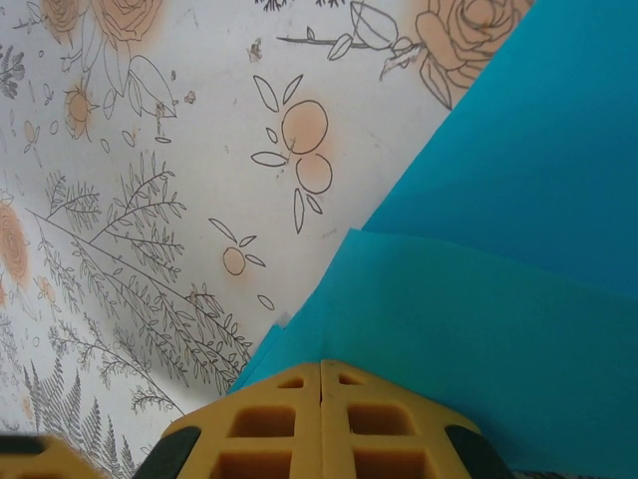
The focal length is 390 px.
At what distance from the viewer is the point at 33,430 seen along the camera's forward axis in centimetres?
26.0

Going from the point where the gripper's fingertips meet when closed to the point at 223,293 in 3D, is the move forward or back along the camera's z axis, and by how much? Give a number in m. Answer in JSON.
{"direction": "forward", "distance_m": 0.019}

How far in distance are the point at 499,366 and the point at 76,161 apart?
159 mm

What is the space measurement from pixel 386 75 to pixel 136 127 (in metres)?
0.086

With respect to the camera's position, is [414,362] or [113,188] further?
[113,188]

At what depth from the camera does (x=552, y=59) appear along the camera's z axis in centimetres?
5.6

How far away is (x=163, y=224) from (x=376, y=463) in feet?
0.309

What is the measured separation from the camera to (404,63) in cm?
7.0

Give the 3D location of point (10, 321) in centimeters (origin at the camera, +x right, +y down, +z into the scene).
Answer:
(-19.3, 5.2, 24.2)

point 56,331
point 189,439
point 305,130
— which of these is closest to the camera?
point 189,439

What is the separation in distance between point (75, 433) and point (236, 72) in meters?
0.220

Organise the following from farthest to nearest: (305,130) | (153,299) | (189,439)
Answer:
(153,299) > (305,130) > (189,439)

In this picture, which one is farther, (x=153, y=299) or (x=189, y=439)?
(x=153, y=299)

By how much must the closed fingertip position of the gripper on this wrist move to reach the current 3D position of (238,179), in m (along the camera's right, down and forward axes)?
(-0.021, -0.049, 0.006)

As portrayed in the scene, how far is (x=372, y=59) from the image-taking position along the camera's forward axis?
0.239 ft

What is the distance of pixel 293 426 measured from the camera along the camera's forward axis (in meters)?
0.073

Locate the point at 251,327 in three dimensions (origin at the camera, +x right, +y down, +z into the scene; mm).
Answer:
(-19, 24, 108)

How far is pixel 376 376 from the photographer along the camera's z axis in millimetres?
83

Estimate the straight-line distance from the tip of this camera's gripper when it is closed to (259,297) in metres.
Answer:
0.027

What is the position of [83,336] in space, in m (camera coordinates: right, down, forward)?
(-0.109, 0.045, 0.180)

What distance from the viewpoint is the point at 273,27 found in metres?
0.085

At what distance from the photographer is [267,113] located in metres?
0.090

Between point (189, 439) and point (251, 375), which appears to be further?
point (251, 375)

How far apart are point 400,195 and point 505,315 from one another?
2.7cm

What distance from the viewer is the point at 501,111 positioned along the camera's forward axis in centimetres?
6.0

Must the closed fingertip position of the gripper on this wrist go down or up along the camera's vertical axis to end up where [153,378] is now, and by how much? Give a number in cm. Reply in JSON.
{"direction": "down", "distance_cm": 1.9}
